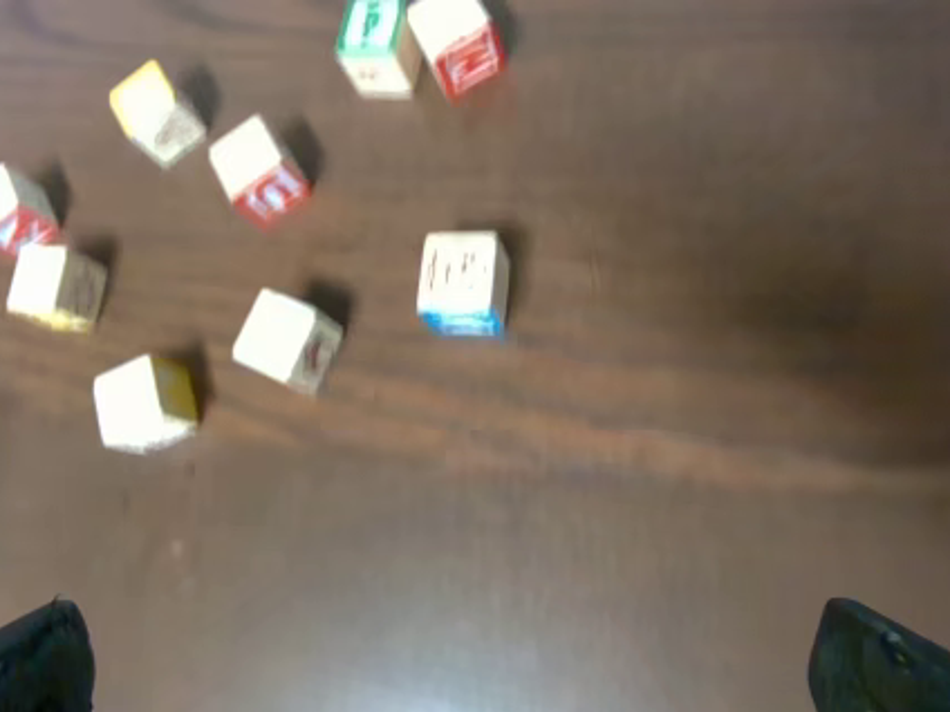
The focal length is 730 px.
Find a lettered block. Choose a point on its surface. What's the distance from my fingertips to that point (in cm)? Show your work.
Where the fingertips would meet: pixel (437, 666), depth ≈ 9.5 cm
Lettered block: pixel (462, 292), depth ≈ 27.9 cm
Forward = object depth - fingertip depth = 27.9 - 9.5 = 18.4 cm
Right of the fingertips ≈ 0.9 cm
Down from the fingertips ≈ -7.6 cm
Straight-line distance = sqrt(forward^2 + right^2 + down^2) = sqrt(18.4^2 + 0.9^2 + (-7.6)^2) = 19.9 cm
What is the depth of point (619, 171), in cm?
30.3
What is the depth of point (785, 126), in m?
0.29
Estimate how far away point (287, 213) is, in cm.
34.5
